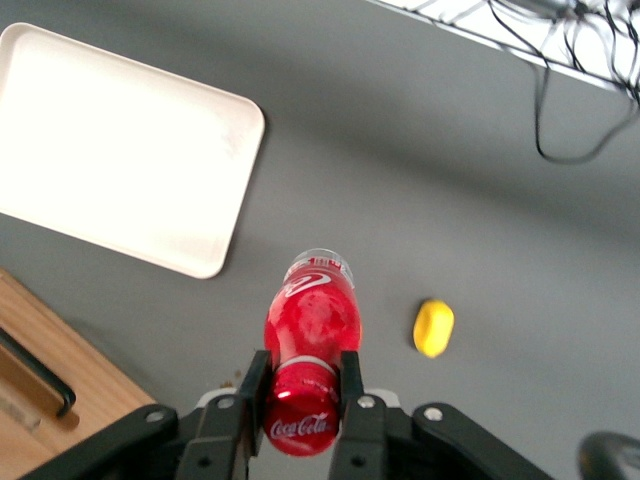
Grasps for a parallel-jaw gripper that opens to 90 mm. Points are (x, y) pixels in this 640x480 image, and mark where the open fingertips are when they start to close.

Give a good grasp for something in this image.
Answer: [[402, 323], [459, 327]]

